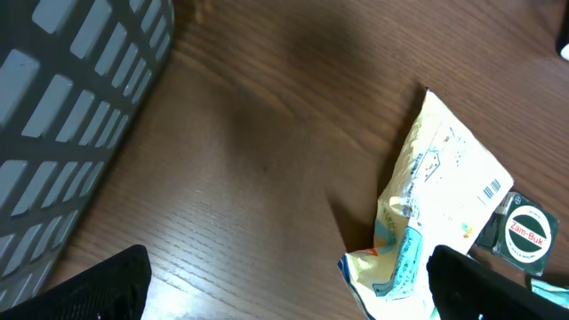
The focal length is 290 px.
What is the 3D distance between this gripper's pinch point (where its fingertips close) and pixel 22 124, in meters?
0.107

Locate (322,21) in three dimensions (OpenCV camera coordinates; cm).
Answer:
(3.5, -13.8, 28.7)

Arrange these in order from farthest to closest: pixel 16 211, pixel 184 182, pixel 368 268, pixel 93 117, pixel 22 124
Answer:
1. pixel 184 182
2. pixel 368 268
3. pixel 93 117
4. pixel 16 211
5. pixel 22 124

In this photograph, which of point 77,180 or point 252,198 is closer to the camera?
point 77,180

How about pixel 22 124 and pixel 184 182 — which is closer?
pixel 22 124

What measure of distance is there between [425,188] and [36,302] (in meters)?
0.249

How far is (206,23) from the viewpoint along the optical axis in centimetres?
26.7

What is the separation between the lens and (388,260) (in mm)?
220

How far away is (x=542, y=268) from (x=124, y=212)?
39.9 centimetres

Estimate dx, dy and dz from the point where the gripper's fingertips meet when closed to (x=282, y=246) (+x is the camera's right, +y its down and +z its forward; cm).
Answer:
(-0.3, 4.6, 17.2)

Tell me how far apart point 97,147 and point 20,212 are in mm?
58

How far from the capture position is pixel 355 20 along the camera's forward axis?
29.3 cm

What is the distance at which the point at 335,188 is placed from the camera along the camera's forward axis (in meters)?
0.279

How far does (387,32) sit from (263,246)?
0.249 meters

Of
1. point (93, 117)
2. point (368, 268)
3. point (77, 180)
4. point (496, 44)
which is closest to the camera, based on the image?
point (93, 117)

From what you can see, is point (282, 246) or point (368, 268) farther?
point (282, 246)

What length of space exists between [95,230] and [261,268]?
5.73 inches

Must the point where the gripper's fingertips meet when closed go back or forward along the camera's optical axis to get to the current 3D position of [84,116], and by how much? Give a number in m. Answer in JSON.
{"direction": "forward", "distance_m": 0.050}

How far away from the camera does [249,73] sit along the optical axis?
0.271m

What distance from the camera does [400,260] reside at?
210 millimetres

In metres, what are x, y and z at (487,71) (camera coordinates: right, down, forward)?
(0.223, -0.099, 0.317)

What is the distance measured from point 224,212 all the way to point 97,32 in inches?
6.77

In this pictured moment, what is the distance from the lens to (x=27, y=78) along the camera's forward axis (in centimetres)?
9.8

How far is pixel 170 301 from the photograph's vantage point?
0.248 metres

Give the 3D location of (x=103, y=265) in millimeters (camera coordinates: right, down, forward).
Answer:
(-50, 29, 78)

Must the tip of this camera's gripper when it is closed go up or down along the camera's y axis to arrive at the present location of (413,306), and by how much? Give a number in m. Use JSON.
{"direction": "down", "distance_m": 0.078}

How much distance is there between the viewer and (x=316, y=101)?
28.1cm
